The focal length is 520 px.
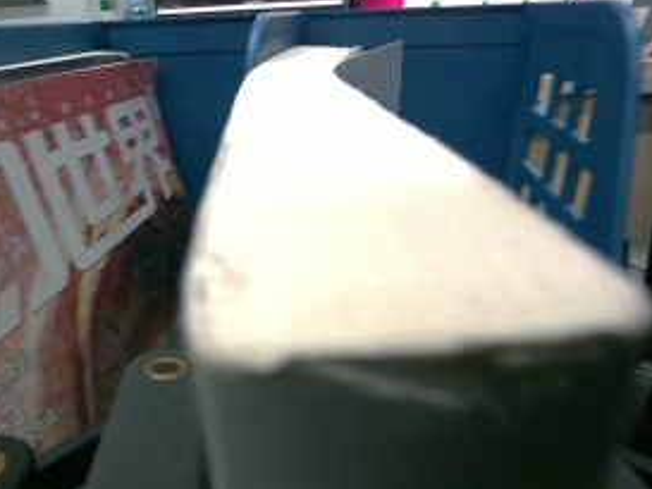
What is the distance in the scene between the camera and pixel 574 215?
0.473 feet

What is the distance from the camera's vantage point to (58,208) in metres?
0.133

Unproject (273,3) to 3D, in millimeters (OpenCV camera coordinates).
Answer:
(-162, -731, 1571)

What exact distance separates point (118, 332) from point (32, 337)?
0.037 metres

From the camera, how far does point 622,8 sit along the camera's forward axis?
126mm

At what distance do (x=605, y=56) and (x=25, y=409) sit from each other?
0.160 metres

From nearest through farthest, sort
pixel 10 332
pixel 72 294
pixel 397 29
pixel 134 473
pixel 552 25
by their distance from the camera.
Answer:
1. pixel 134 473
2. pixel 10 332
3. pixel 72 294
4. pixel 552 25
5. pixel 397 29

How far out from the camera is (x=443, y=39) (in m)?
0.195

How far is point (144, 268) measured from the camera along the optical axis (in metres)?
0.174

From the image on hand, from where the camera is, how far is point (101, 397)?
0.463ft

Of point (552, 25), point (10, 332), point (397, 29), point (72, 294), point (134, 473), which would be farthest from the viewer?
point (397, 29)

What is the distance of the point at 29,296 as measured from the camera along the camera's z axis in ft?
0.388

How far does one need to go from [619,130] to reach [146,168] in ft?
0.480

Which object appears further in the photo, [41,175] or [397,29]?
[397,29]

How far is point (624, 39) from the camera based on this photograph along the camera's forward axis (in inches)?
4.81

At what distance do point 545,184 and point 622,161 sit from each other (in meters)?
0.047

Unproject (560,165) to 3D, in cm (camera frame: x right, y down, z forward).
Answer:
(6.9, -2.4, 16.6)

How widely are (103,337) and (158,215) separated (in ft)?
0.193

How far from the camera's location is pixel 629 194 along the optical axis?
0.398 feet

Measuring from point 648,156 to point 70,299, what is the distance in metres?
1.452

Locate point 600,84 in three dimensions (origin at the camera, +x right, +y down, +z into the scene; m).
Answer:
(0.065, -0.038, 0.134)

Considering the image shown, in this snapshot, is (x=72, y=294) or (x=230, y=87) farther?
(x=230, y=87)

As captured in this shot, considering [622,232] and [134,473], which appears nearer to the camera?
[134,473]
